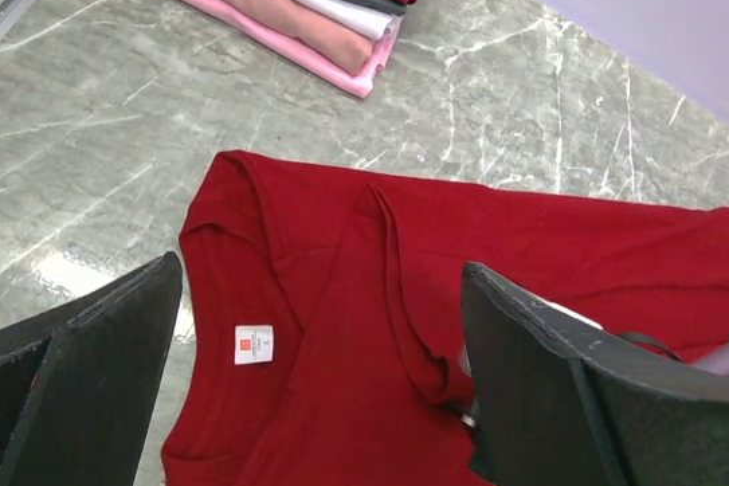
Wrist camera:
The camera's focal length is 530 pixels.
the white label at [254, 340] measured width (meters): 0.025
